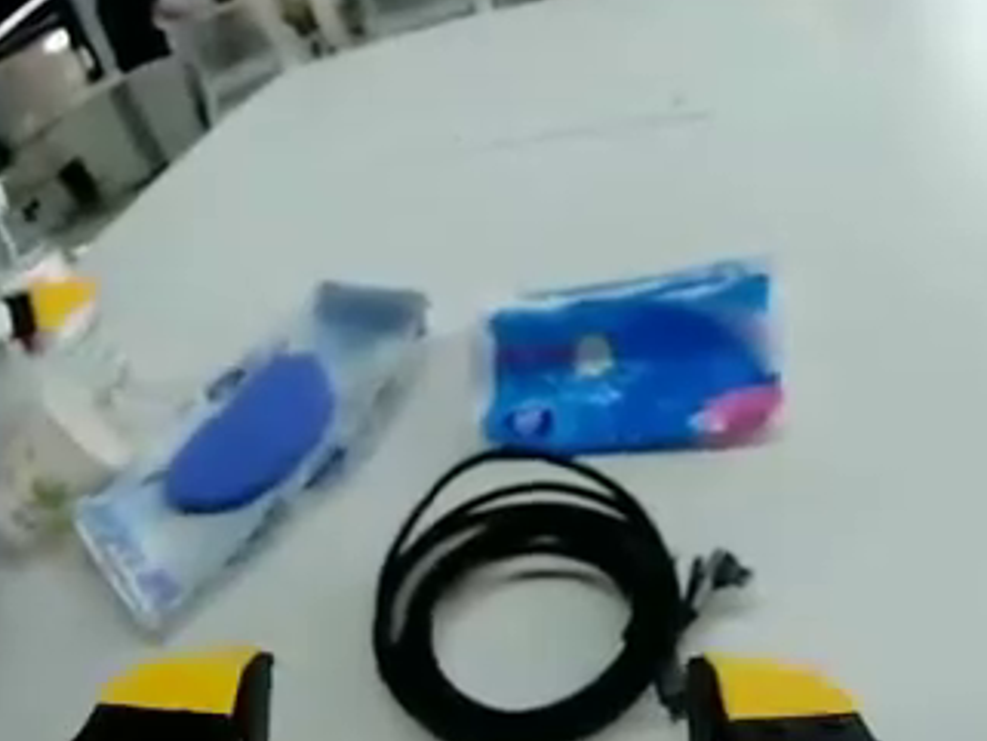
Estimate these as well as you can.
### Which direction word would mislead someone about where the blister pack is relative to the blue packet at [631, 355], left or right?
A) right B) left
A

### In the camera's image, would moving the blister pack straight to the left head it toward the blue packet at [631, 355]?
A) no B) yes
A

